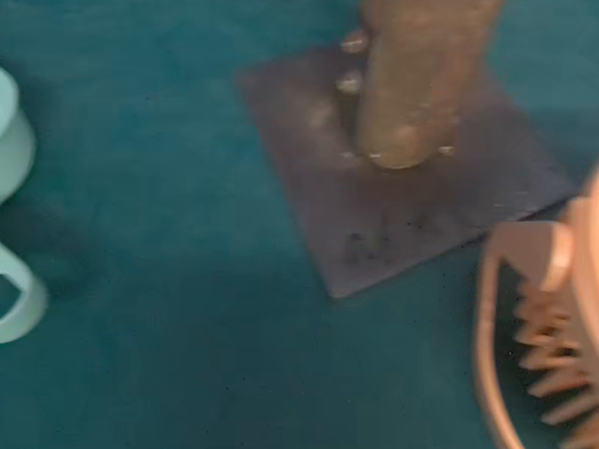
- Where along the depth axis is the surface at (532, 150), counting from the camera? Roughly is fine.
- 28 cm from the camera.
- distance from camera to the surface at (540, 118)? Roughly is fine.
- Close to 29 cm.
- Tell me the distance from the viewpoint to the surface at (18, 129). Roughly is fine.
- Its depth is about 27 cm.
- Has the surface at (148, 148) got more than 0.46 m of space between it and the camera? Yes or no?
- No.
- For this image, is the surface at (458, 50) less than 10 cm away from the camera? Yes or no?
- No.
